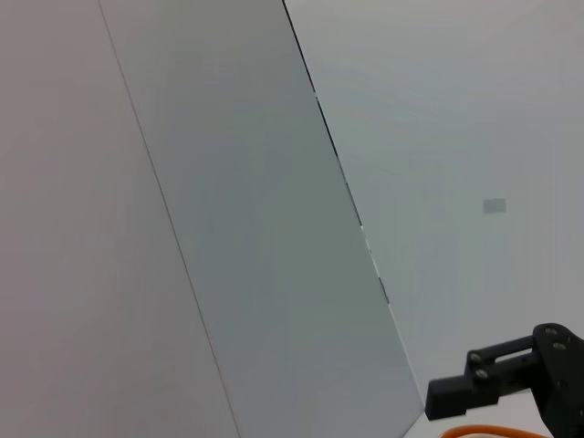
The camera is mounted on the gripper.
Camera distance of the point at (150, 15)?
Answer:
Roughly 642 mm from the viewpoint.
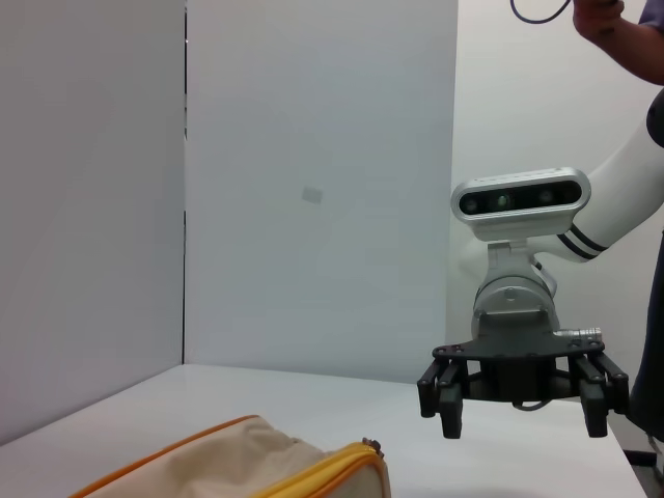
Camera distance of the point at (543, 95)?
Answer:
Roughly 1315 mm from the viewpoint.
